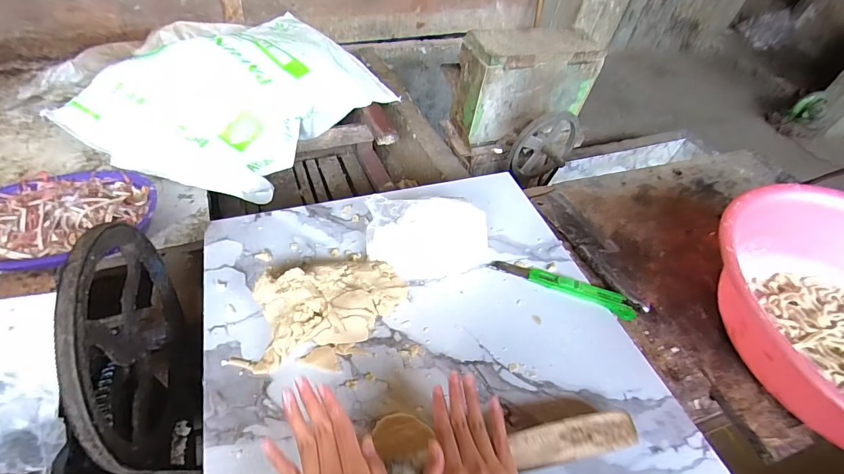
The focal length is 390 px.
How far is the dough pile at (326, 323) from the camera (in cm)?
44.9
